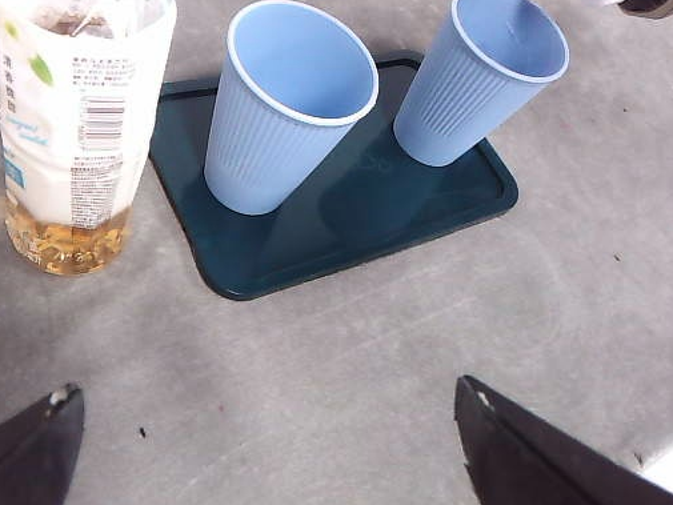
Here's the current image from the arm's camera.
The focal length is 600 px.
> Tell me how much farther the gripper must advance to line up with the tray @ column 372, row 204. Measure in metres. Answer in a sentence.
Moving straight along its axis, the tool tip reaches the level of the tray after 0.29m.
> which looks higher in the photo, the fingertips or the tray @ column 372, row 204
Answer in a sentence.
In the photo, the tray @ column 372, row 204 appears higher than the fingertips.
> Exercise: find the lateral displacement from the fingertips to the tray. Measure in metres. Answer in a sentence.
The lateral move that lines the hand up with the tray is 0.07m to the right.
